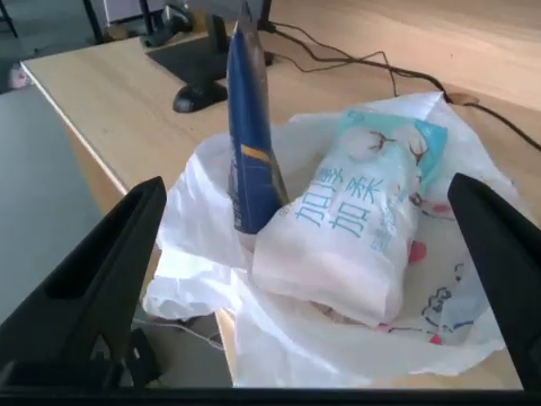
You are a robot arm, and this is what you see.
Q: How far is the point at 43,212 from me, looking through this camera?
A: 188.0 centimeters
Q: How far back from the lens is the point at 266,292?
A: 22.5 centimeters
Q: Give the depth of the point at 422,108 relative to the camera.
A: 35.2 centimeters
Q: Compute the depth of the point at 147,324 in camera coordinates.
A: 137.9 centimeters
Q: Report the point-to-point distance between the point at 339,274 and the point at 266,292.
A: 4.6 centimeters
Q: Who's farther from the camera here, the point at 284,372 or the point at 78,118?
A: the point at 78,118
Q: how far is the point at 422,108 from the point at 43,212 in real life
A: 199.7 centimeters
